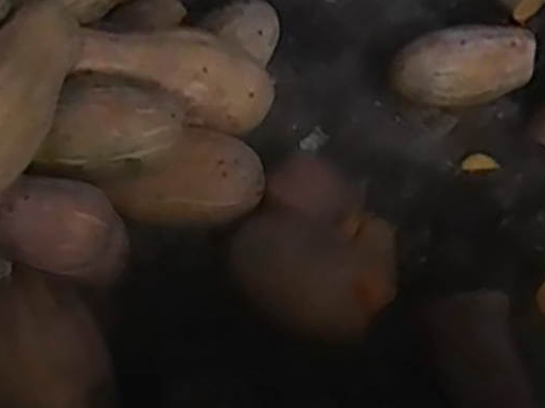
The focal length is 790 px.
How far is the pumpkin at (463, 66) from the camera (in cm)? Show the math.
Edge pixels: (390, 68), (534, 68)
Physical size ~ 21.3 cm
Size in pixels = 534 - 390 = 144 px
Distance from the camera = focal length * physical size / size in pixels = 790 * 21.3 / 144 = 116.9 cm
